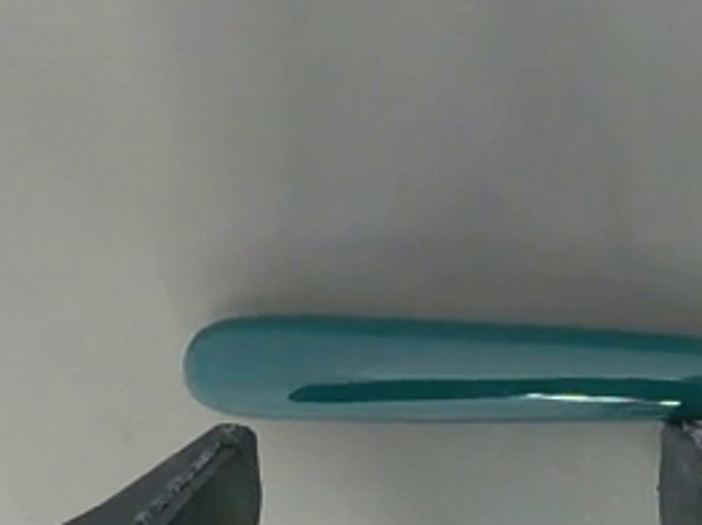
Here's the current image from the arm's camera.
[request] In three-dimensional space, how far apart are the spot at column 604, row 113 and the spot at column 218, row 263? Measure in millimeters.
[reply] Somewhere around 69 mm.
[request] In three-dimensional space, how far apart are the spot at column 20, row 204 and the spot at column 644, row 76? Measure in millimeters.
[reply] Somewhere around 111 mm.
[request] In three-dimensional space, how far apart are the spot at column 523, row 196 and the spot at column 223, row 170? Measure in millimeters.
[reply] Somewhere around 49 mm.
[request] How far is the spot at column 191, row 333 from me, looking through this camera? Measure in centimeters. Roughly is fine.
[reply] Roughly 18 cm.
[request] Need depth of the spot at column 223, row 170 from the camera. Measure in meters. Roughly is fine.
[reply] Roughly 0.17 m.
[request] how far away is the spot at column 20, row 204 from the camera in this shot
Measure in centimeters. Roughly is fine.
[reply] That's 19 cm.
